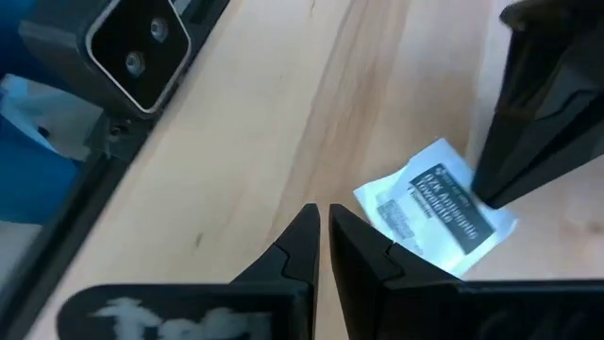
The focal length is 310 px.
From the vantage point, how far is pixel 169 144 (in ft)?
0.447

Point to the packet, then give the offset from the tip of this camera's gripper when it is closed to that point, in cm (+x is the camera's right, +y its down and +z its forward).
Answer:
(436,210), offset (4.4, -0.2, 1.3)

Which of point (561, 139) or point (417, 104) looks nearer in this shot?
point (561, 139)

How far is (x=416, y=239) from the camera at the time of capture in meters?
0.119

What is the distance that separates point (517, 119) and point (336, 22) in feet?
0.315

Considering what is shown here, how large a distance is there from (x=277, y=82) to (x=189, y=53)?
0.042m

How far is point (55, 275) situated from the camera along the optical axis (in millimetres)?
117

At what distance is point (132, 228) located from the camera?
4.87 inches

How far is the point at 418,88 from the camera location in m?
0.143

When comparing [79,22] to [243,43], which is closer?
[79,22]

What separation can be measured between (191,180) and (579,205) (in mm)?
161

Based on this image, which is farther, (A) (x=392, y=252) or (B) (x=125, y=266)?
(B) (x=125, y=266)

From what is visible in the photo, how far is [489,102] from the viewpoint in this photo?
14.0 cm

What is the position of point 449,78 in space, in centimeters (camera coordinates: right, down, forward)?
(7.0, -4.3, 14.5)

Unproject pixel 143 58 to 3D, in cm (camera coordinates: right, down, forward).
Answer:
(-5.9, -4.2, 11.5)

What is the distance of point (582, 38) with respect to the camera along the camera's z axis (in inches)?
3.68

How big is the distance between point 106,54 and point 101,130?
4.3 centimetres

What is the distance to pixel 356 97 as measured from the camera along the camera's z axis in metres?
0.142
